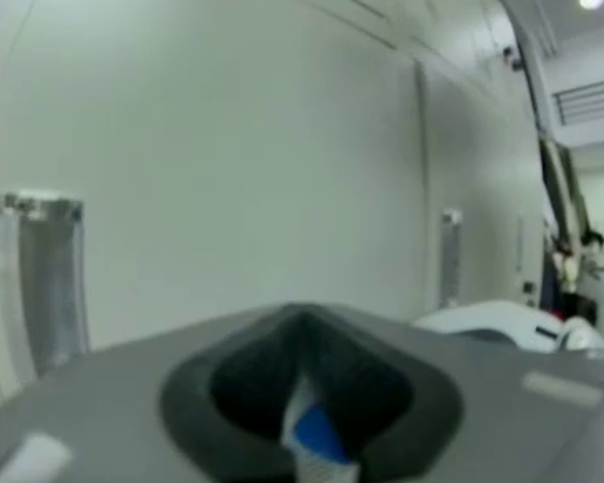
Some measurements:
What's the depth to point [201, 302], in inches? 4.9
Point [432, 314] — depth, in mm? 167
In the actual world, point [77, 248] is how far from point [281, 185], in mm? 106
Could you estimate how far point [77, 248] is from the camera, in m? 0.091
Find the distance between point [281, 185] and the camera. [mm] 136
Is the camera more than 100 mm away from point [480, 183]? yep
